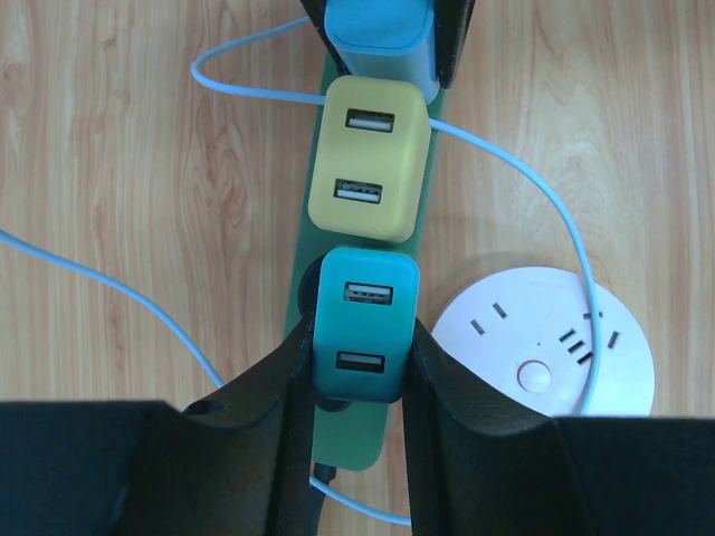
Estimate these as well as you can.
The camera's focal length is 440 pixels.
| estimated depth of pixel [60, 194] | 27.8 centimeters |
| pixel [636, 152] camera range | 21.5 centimeters |
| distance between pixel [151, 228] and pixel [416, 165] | 20.9 centimeters |
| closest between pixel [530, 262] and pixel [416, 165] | Pixel [416, 165] |
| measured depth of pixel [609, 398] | 19.0 centimeters |
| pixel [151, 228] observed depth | 26.5 centimeters |
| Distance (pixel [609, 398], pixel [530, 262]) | 7.3 centimeters |
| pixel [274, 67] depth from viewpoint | 25.1 centimeters |
